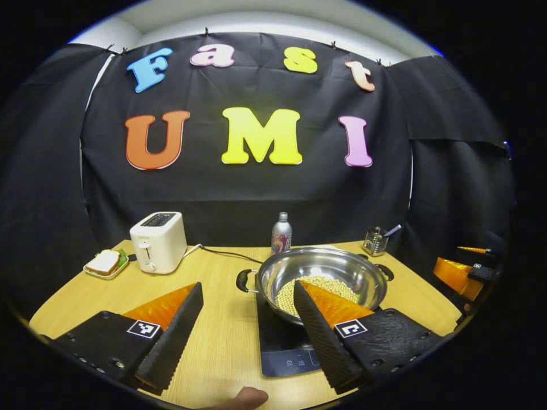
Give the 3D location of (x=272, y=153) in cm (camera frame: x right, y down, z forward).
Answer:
(-0.2, -24.6, 73.9)

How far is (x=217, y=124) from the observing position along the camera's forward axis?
660 millimetres

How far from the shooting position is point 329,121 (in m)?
0.740

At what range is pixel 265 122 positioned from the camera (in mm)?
701

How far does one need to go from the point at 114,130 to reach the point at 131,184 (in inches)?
12.82

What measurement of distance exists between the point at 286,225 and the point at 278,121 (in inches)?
20.11

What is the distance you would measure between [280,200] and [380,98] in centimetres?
89.4

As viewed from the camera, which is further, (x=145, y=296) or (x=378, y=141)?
(x=378, y=141)

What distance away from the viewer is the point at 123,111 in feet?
1.713

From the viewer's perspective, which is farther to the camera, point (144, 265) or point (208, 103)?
point (208, 103)

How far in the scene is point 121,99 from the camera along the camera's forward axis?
1.631 ft

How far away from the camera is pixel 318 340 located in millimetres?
69

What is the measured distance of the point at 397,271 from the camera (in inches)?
18.38

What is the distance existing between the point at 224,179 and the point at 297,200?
32.6 cm

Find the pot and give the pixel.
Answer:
(322, 276)

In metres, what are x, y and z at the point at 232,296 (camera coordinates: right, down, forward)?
(-0.094, 0.254, 0.382)

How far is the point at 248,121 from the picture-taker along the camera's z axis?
26.96 inches

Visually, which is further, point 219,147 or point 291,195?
point 291,195
